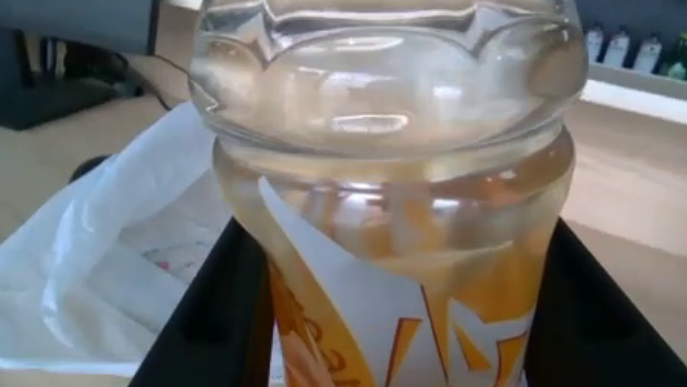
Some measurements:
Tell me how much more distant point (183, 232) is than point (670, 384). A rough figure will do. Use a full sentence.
From the viewpoint, point (183, 232) is farther than point (670, 384) by approximately 39 centimetres.

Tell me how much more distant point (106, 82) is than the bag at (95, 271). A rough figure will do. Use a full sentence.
From the viewpoint, point (106, 82) is farther than the bag at (95, 271) by approximately 44 centimetres.

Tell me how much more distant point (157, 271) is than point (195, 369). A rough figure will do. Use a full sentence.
From the viewpoint, point (157, 271) is farther than point (195, 369) by approximately 32 centimetres.

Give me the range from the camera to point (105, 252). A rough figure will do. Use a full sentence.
The picture puts point (105, 252) at a depth of 37 centimetres.

